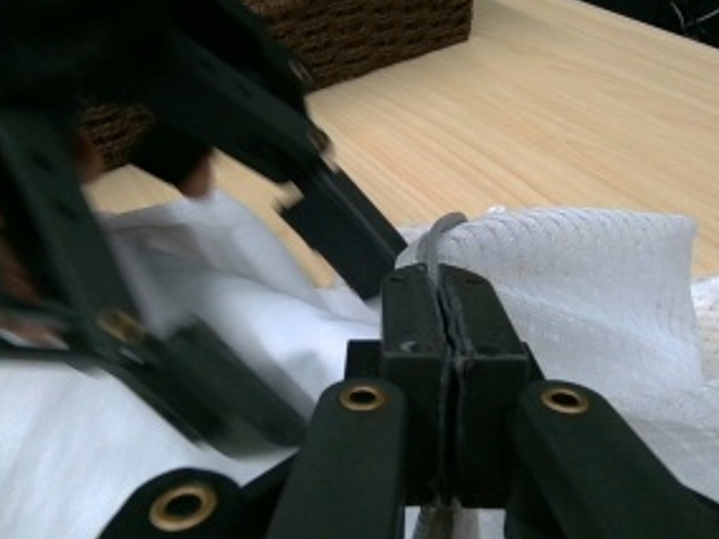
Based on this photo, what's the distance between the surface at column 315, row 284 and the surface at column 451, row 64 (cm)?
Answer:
Best guess: 24 cm.
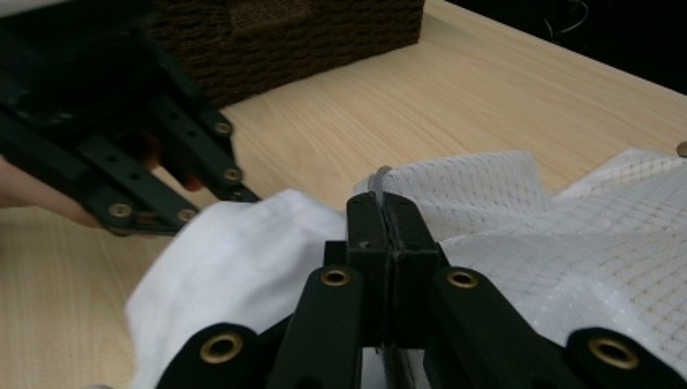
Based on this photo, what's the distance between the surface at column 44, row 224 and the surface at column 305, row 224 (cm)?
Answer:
Best guess: 25 cm.
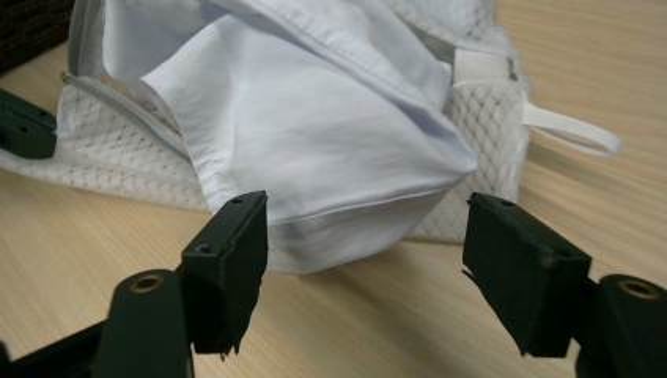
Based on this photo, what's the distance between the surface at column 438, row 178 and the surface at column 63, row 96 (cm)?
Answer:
Best guess: 20 cm.
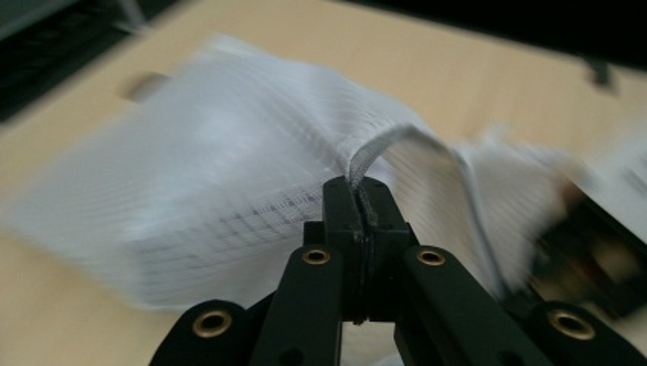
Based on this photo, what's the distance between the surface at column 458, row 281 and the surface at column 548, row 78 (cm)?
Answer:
Best guess: 38 cm.
